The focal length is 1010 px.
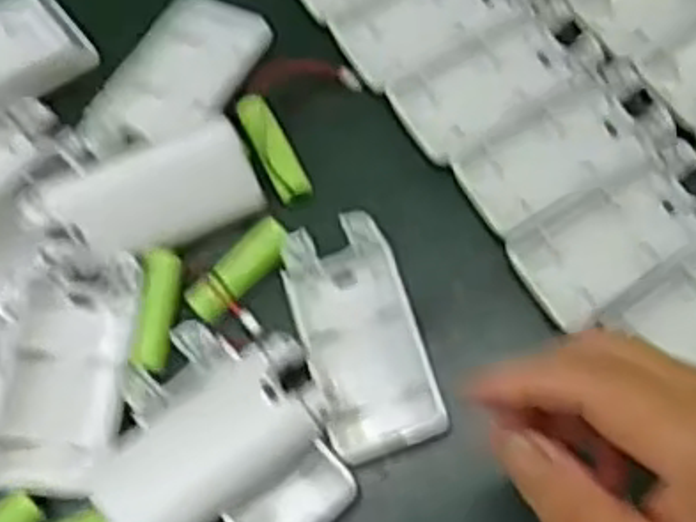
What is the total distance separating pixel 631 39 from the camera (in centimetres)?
44.0

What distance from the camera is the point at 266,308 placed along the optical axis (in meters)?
0.432

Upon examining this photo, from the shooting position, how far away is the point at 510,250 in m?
0.419

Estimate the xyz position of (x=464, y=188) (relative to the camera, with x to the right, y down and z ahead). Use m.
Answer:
(0.050, -0.031, 0.432)

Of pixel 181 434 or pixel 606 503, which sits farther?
pixel 181 434

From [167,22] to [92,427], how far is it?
7.25 inches

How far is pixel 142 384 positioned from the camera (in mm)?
420

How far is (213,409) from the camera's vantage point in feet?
1.349

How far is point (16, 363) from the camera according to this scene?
417mm

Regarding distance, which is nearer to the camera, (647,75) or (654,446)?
(654,446)

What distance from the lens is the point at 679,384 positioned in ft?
0.960

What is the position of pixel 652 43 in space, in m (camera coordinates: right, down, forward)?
(0.137, -0.098, 0.439)

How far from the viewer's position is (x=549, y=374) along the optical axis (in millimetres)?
310

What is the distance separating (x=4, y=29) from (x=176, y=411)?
196 millimetres

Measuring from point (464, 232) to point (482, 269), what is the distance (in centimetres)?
1.8

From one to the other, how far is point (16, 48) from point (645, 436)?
338 mm

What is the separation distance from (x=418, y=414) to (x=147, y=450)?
0.106 metres

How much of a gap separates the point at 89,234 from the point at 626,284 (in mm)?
222

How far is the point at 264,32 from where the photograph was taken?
462 millimetres

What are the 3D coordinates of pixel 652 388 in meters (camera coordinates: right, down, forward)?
(0.089, 0.038, 0.292)
